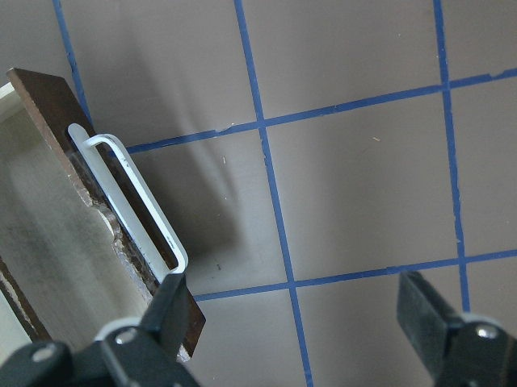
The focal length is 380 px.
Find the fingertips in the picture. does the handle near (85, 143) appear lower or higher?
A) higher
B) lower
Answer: A) higher
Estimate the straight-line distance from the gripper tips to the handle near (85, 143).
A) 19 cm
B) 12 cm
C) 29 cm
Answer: C) 29 cm
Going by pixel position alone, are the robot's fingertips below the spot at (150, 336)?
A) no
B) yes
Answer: A) no
